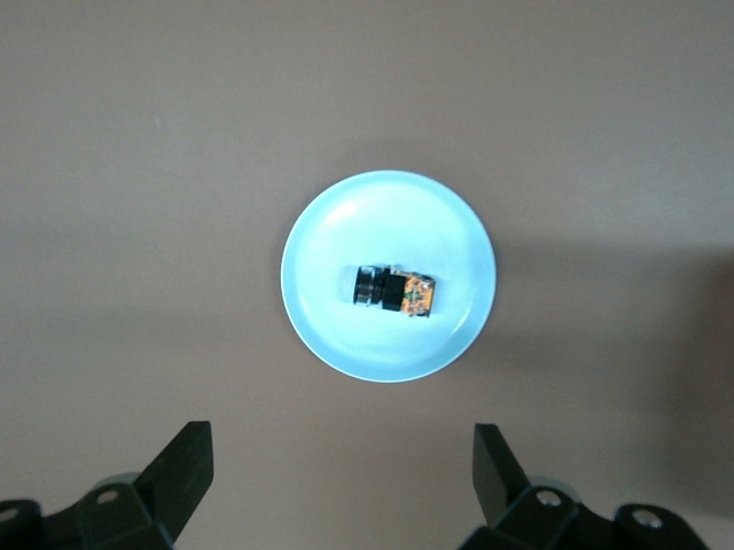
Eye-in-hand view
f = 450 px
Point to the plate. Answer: <343, 240>
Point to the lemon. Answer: no lemon visible
